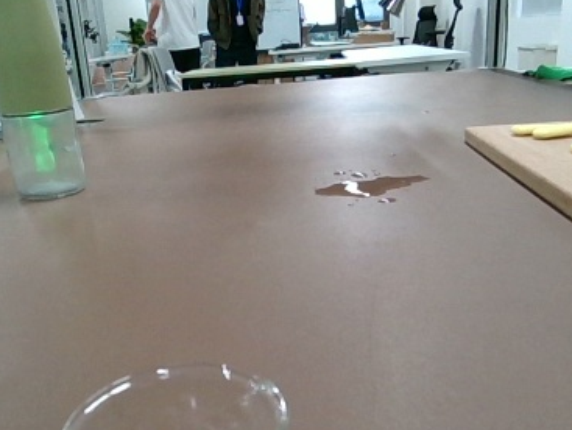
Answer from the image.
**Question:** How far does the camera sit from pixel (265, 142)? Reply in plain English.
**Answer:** The distance between the lens and pixel (265, 142) is 804 mm.

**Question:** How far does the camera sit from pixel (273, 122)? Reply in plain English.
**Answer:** The depth at pixel (273, 122) is 997 mm.

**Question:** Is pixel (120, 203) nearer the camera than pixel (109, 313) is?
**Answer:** No

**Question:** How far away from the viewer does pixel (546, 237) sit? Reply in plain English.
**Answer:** Pixel (546, 237) has a depth from the camera of 393 mm.

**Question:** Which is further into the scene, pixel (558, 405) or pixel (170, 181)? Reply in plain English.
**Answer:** Between pixel (558, 405) and pixel (170, 181), the object deeper in the scene is pixel (170, 181).

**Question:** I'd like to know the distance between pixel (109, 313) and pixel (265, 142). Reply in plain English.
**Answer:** Pixel (109, 313) and pixel (265, 142) sit about 513 mm from each other.

